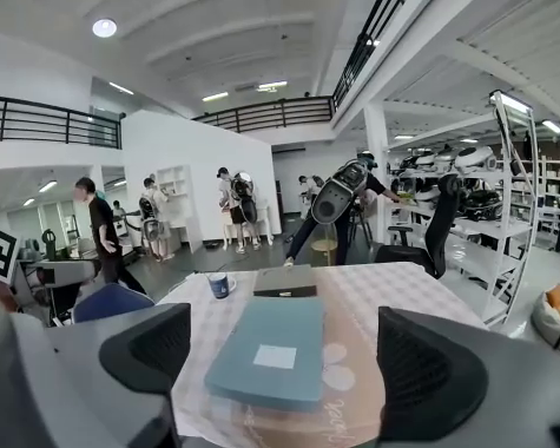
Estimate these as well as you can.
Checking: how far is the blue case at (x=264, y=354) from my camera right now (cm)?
about 34.6cm
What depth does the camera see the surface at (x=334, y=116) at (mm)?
about 3366mm
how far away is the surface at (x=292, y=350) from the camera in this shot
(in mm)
about 349mm
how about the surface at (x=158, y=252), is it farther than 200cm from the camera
yes
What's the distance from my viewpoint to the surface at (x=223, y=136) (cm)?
about 294.1cm
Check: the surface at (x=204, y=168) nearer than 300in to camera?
yes
